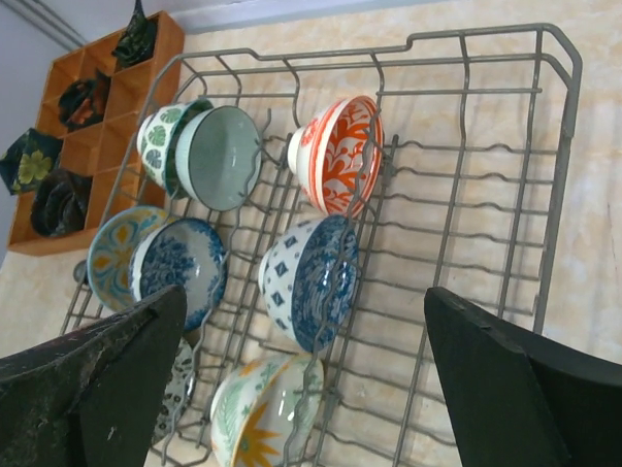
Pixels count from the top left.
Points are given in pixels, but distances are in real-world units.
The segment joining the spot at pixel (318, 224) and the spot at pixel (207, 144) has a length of 0.21 meters.
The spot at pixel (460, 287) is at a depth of 0.36 meters.
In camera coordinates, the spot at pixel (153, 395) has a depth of 0.12 meters.
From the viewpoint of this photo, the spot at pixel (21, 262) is 0.65 meters away.
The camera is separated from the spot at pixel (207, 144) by 0.45 meters.
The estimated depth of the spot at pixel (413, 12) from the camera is 0.47 meters.
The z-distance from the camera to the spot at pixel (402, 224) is 0.40 meters.
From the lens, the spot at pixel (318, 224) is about 0.31 meters away.
